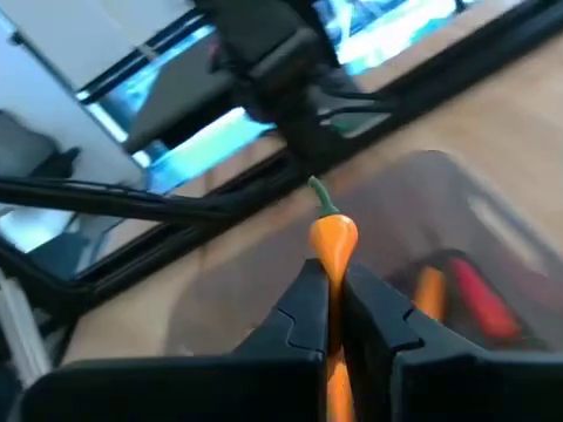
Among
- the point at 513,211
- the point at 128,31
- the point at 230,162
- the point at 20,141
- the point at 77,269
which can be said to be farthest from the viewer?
the point at 20,141

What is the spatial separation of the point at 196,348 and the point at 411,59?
0.422 m

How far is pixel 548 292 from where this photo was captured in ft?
0.678

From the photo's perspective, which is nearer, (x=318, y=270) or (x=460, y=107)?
(x=318, y=270)

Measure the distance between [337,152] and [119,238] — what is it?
0.334 meters

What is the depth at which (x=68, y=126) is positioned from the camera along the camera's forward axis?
2959 millimetres

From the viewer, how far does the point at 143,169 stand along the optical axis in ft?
10.403

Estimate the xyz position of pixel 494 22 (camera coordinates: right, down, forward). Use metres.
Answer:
(0.239, -0.212, 0.412)

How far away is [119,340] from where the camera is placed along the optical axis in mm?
403

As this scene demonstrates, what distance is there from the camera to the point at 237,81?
345mm

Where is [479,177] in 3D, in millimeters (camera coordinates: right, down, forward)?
(158, -27, 294)

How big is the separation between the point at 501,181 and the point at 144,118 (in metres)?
0.693

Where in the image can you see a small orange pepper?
[332,239]

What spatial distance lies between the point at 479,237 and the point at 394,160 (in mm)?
134

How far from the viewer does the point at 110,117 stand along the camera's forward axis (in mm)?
2901

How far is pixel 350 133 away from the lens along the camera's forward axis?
0.398 m

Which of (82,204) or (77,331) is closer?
(82,204)

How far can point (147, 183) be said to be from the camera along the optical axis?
315.0 cm
